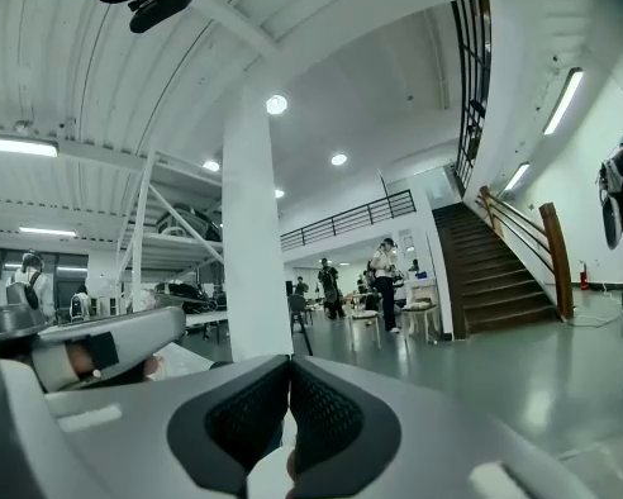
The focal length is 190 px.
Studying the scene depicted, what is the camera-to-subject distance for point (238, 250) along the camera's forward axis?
3.210ft

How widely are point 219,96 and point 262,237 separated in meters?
1.59

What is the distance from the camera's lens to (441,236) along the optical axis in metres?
2.18

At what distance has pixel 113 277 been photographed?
3.55m

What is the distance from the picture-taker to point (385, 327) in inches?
114.48

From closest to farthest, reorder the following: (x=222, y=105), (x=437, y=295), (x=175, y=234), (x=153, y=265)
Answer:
1. (x=175, y=234)
2. (x=153, y=265)
3. (x=222, y=105)
4. (x=437, y=295)

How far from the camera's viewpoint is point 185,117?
5.081 feet

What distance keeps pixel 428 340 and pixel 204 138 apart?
3.48 metres

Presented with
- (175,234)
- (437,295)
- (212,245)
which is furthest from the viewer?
(437,295)

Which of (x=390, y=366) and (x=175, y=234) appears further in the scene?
(x=390, y=366)

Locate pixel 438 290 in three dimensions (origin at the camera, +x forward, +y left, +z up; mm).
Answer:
(2167, -1601, -490)

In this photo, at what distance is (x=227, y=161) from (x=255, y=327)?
1.05 meters

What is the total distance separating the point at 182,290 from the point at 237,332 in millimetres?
647

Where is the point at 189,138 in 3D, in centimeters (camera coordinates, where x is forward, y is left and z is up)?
(183.2, 139.3, 133.1)

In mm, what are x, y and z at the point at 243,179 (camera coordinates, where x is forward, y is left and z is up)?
(1047, 387, 415)

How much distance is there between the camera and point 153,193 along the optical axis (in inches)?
30.91

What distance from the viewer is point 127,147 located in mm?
1558

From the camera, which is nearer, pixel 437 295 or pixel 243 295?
pixel 243 295

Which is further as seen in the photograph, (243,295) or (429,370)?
(429,370)

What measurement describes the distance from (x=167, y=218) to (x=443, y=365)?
2.52 m

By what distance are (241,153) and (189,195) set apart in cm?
54.5

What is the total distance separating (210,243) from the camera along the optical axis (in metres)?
1.07

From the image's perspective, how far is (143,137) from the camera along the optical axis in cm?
155.6
